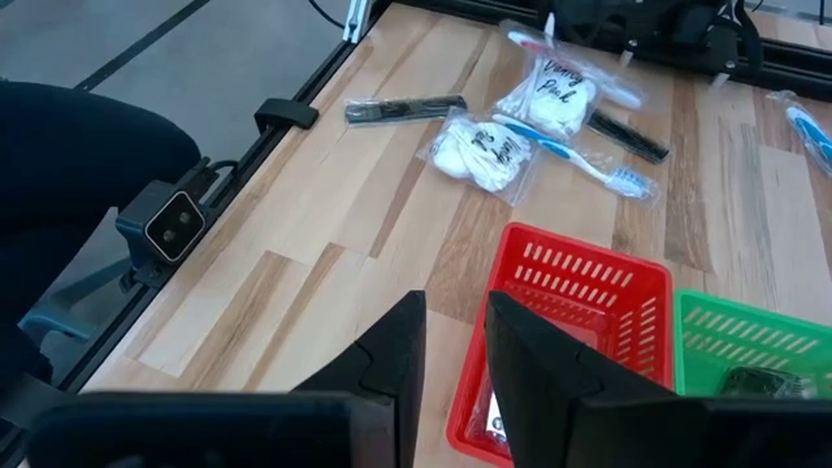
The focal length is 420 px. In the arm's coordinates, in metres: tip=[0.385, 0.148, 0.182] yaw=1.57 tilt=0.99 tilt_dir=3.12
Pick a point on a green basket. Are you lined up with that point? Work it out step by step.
Green basket: at (732, 336)
Spot straight below the gripper: (421, 444)
Error right in the image ≈ 0.204 m
Error up in the image ≈ 0.059 m
Image right, in the arm's axes = (cos(yaw), sin(yaw)) = (cos(1.57), sin(1.57)) = (0.001, 1.000)
Image up, in the arm's axes = (-sin(yaw), cos(yaw)) = (-1.000, 0.001)
Move = error right * image right + error up * image up = 0.204 * (0.001, 1.000) + 0.059 * (-1.000, 0.001) = (-0.059, 0.204) m
Goal = tip + move = (0.385, 0.148) + (-0.059, 0.204) = (0.326, 0.352) m
Distance to move = sqrt((-0.059)^2 + 0.204^2) = 0.212 m
Lined up (within 0.02 m)? 0.212 >= 0.02, so no
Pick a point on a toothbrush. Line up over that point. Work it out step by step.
Toothbrush: at (625, 181)
Spot straight below the gripper: (421, 444)
Error right in the image ≈ 0.192 m
Error up in the image ≈ 0.223 m
Image right, in the arm's axes = (cos(yaw), sin(yaw)) = (cos(1.57), sin(1.57)) = (0.001, 1.000)
Image up, in the arm's axes = (-sin(yaw), cos(yaw)) = (-1.000, 0.001)
Move = error right * image right + error up * image up = 0.192 * (0.001, 1.000) + 0.223 * (-1.000, 0.001) = (-0.223, 0.192) m
Goal = tip + move = (0.385, 0.148) + (-0.223, 0.192) = (0.162, 0.340) m
Distance to move = sqrt((-0.223)^2 + 0.192^2) = 0.294 m
Lined up already (within 0.02 m)? 0.294 >= 0.02, so no
